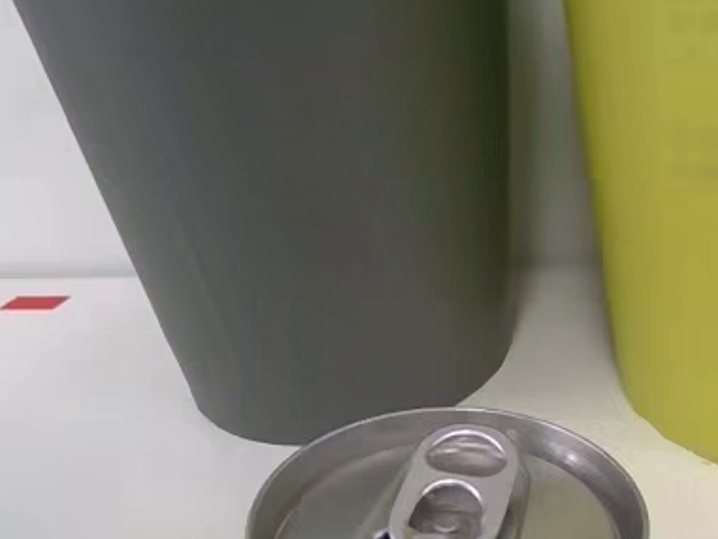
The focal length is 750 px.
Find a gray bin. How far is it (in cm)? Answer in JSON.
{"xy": [283, 42], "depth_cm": 22.2}
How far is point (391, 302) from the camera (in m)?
0.278
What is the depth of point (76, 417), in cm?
34.9
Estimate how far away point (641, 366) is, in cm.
27.9
